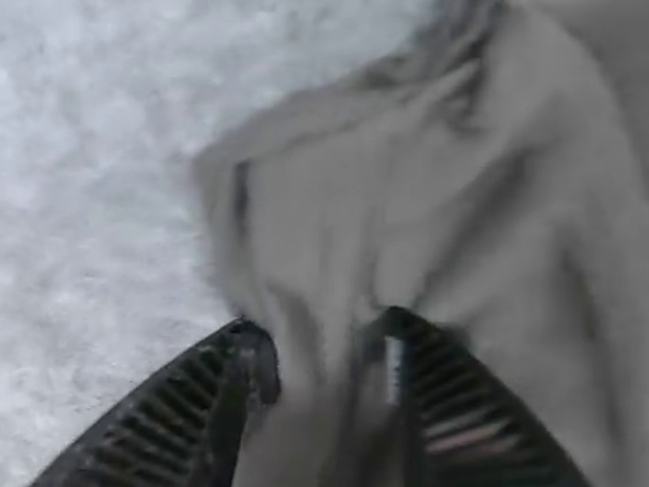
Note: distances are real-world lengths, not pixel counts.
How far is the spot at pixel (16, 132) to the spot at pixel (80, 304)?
Estimated: 0.034 metres.
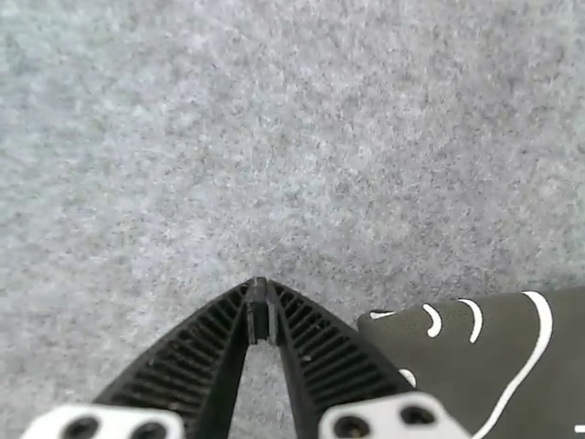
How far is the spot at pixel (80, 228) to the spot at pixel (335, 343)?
Estimated: 0.086 metres.
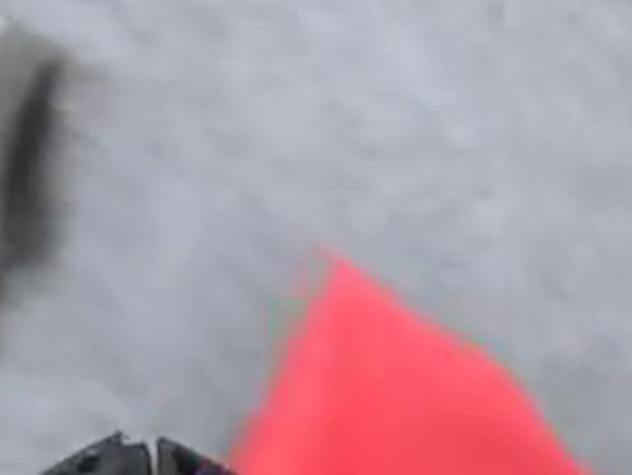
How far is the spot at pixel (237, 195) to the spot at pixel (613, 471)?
Estimated: 0.151 metres.
